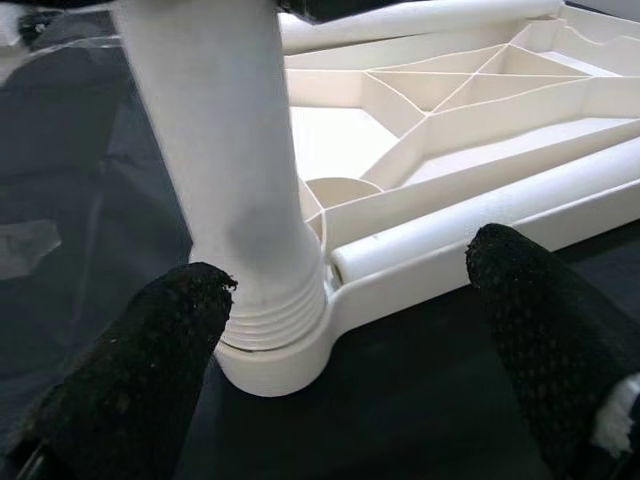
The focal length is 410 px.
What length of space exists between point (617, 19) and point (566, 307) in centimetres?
52.6

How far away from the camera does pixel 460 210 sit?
0.21 m

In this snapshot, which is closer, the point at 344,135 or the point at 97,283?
the point at 97,283

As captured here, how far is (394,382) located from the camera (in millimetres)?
188

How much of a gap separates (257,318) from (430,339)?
9.7cm

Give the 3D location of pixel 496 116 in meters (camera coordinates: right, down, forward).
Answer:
(0.140, -0.100, 0.329)

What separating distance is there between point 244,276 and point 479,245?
74mm

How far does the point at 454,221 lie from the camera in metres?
0.20

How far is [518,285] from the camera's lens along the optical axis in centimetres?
7.8

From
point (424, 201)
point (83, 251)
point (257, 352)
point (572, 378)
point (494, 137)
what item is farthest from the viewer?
point (494, 137)

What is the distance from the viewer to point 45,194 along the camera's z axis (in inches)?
12.16

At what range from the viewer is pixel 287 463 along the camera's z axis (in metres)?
0.17

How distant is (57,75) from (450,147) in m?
0.47

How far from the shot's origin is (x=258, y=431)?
0.17 m

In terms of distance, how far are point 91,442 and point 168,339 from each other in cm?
2.0

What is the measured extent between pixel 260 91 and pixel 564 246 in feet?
0.68

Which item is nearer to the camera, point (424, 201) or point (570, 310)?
point (570, 310)

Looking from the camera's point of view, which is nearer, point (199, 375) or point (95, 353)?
point (95, 353)

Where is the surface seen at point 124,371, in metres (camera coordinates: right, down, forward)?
(-0.030, 0.020, 0.061)

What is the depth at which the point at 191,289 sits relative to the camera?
0.09 metres

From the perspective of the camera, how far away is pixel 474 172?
0.765 ft

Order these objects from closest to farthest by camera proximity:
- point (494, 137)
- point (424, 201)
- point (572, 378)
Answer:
point (572, 378) → point (424, 201) → point (494, 137)

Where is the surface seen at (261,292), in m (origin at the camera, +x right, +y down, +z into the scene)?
(-0.021, 0.018, 0.140)
